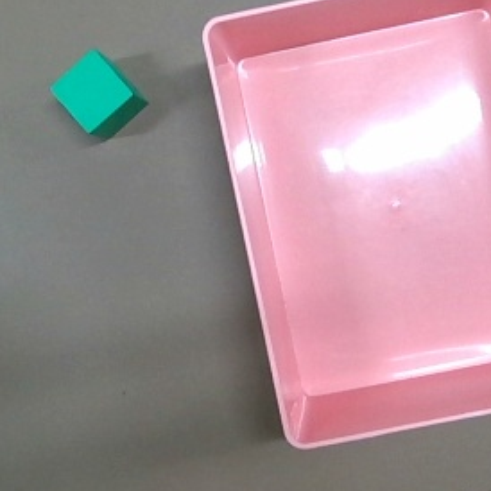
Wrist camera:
Is the green cube near (x=92, y=90) over 10 cm across?
A: No
B: Yes
A
Across the image, toward the pink tray near (x=391, y=108), which way does the green cube near (x=92, y=90) need to go? Left or right?
A: left
B: right
B
